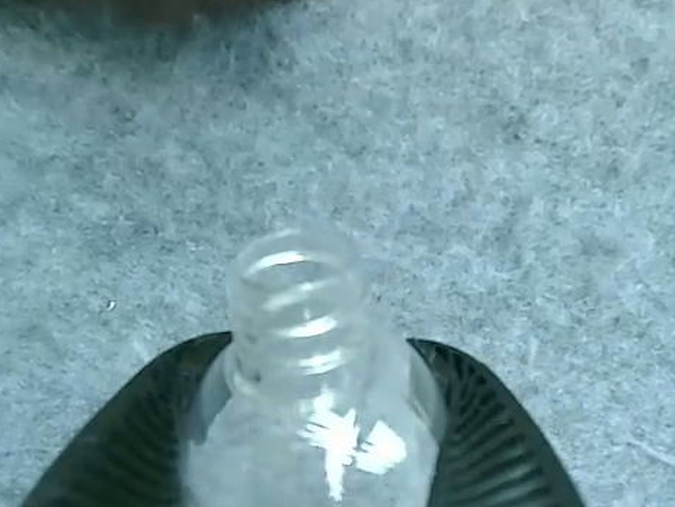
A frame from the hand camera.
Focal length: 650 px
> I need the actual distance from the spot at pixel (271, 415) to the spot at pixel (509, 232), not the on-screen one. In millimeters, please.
Approx. 94 mm.
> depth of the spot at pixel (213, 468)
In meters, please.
Approx. 0.102 m.
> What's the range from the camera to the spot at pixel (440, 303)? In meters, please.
Approx. 0.181 m.
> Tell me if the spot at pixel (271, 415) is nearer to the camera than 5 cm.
No.
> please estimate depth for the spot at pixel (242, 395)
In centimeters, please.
Approx. 11.0 cm.
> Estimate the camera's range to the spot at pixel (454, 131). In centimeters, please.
Approx. 16.6 cm.
